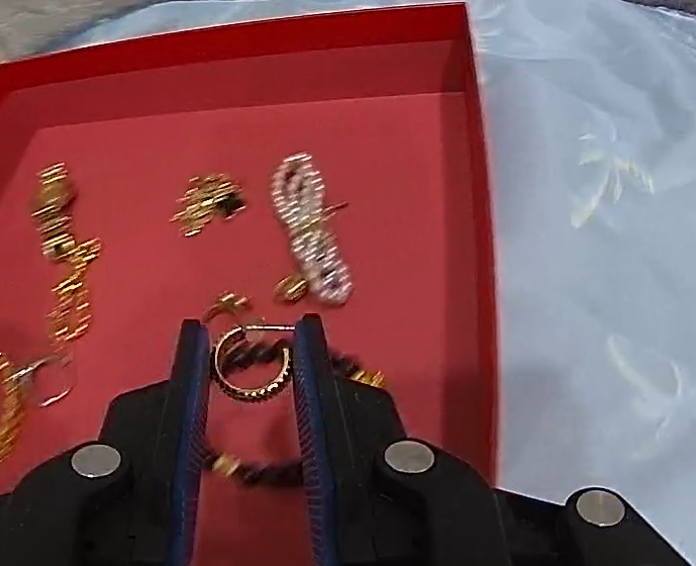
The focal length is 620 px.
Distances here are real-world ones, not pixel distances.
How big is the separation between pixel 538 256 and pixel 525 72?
0.097m

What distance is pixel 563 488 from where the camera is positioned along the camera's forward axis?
187 mm

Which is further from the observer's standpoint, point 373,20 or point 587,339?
point 373,20

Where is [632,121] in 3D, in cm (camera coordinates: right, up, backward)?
(12.5, 6.4, -24.4)

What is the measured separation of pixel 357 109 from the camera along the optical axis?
0.278 metres

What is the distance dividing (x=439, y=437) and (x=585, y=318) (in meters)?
0.067

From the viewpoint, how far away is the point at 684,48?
260 mm

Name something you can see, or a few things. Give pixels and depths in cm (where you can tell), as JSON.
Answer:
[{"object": "gold watch", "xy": [63, 220], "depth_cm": 26.4}, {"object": "gold brooch", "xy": [209, 202], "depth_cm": 26.3}, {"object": "pearl bracelet", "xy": [312, 227]}, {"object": "red tray", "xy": [482, 236]}]

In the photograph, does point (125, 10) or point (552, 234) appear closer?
point (552, 234)

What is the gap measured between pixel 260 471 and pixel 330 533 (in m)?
0.127

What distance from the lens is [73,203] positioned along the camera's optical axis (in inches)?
10.94

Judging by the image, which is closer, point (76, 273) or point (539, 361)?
point (539, 361)

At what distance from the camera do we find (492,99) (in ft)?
0.877

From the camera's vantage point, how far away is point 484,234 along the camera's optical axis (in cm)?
19.4

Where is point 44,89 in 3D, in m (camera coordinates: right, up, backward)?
(-0.158, 0.099, -0.290)

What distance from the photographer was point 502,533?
7.2 cm

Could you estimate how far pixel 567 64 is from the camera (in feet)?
0.882

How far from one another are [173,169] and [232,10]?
0.412 ft
